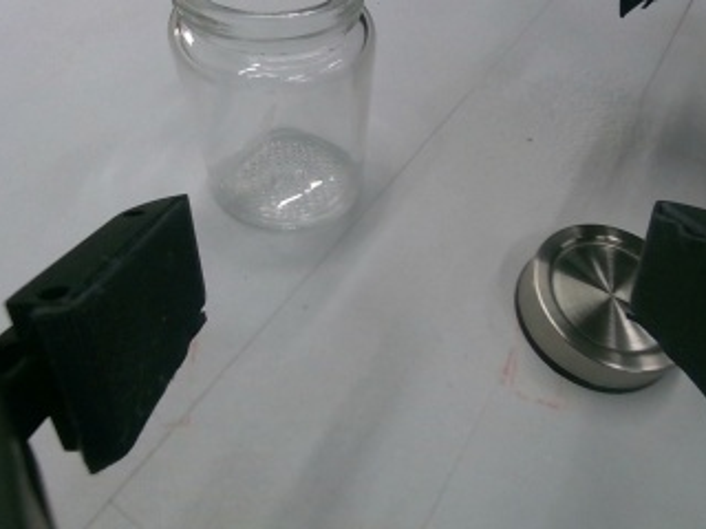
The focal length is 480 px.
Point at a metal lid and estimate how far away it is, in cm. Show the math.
Position in the image: (587, 338)
Endpoints: (567, 228), (607, 388)
Size in pixels = √((607 − 567)² + (388 − 228)²) = 165 px
Real size ≈ 7.0 cm
Distance from the camera = focal length × real size / size in pixels = 480 × 7.0 / 165 = 20.4 cm
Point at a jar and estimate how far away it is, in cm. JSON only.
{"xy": [272, 56], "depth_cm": 16.3}
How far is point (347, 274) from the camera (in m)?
0.215
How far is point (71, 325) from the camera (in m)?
0.063
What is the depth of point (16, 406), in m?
0.059
